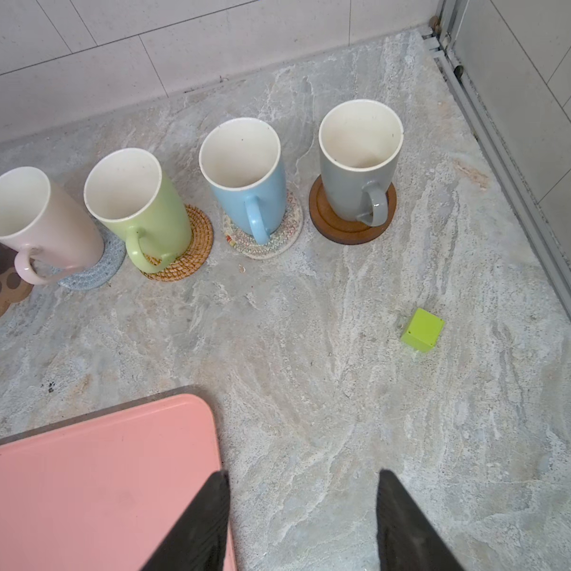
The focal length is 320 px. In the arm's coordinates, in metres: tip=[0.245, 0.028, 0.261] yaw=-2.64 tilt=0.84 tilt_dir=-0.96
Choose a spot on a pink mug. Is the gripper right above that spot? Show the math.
Pink mug: at (53, 222)
Going straight down, the gripper lands at: (328, 451)
Gap right in the image ≈ -0.280 m
Gap up in the image ≈ 0.207 m
Image right, in the arm's axes = (cos(yaw), sin(yaw)) = (cos(-2.64), sin(-2.64)) = (-0.877, -0.481)
Image up, in the arm's axes = (-sin(yaw), cos(yaw)) = (0.481, -0.877)
Move = gap right * image right + gap up * image up = -0.280 * (-0.877, -0.481) + 0.207 * (0.481, -0.877) = (0.345, -0.047) m
Target = tip + move = (0.245, 0.028) + (0.345, -0.047) = (0.590, -0.019) m
Length of the move = sqrt(0.345^2 + (-0.047)^2) = 0.348 m
Lined up (within 0.02 m)? 0.348 >= 0.02, so no
